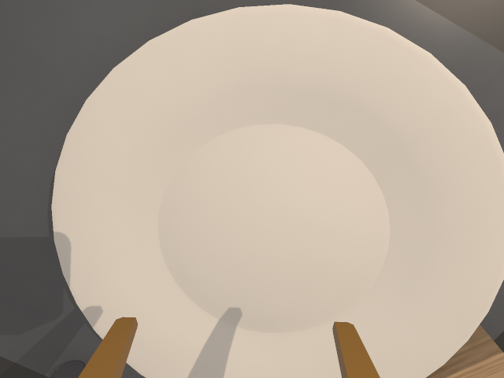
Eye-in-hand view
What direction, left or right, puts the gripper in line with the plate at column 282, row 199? right
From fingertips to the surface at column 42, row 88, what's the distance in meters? 0.15
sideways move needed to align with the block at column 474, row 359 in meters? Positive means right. 0.13
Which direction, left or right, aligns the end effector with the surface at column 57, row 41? left
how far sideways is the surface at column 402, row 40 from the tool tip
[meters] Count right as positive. 0.06
